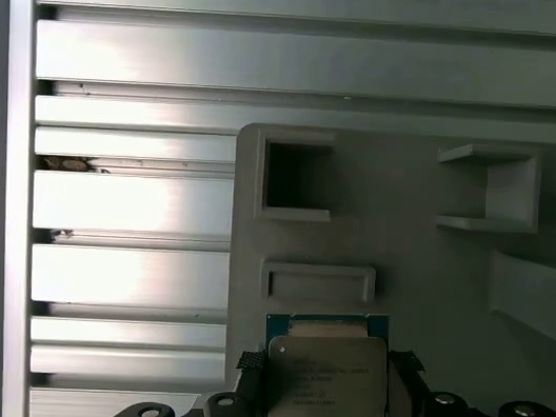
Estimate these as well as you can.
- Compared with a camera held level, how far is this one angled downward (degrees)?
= 87
